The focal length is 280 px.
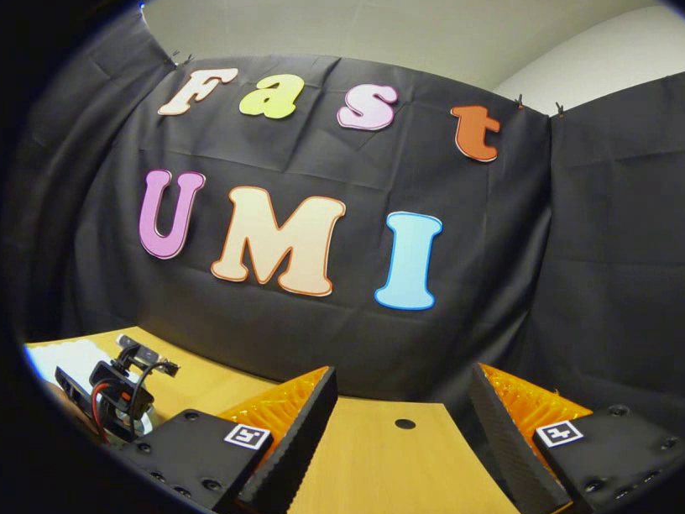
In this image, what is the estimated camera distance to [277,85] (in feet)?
2.603

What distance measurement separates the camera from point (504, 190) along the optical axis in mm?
757

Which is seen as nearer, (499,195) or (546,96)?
(499,195)

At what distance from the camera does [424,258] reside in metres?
0.752

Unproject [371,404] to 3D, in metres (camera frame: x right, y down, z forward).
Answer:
(0.057, 0.482, 0.670)

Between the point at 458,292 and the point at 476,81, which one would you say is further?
the point at 476,81

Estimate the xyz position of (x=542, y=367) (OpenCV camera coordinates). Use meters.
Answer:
(0.588, 0.406, 0.595)

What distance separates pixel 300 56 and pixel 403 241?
954 mm

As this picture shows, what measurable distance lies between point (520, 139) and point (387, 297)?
83.0cm

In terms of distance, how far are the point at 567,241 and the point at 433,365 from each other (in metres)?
0.626

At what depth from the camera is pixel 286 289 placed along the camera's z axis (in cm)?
74.3

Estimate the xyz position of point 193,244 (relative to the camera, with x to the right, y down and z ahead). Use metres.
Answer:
(-0.461, -0.036, 0.733)

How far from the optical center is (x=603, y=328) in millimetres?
421

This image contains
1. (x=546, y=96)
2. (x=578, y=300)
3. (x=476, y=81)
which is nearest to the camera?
(x=578, y=300)

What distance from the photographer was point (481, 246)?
0.742m

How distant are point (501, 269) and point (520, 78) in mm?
1859

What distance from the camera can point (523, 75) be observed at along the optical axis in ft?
4.064

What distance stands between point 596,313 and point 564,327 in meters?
0.124

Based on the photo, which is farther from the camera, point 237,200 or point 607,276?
point 237,200

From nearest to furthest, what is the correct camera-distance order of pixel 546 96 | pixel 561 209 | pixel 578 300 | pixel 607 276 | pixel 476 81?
pixel 607 276
pixel 578 300
pixel 561 209
pixel 546 96
pixel 476 81

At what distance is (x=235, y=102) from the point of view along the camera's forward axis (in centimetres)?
78.3

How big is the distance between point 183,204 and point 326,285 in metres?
0.535

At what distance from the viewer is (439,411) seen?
2.082ft
